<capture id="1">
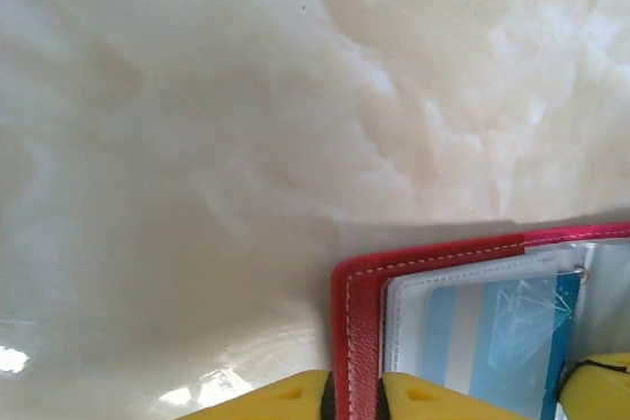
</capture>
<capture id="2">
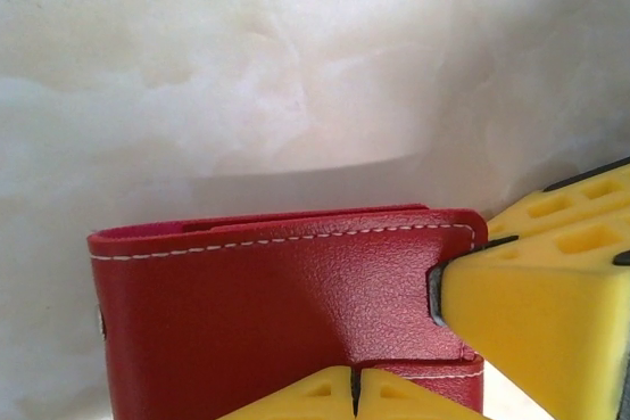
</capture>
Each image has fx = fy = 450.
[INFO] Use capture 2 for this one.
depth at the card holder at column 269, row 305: 8 cm.
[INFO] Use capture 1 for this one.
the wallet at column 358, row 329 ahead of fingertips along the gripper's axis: 2 cm.
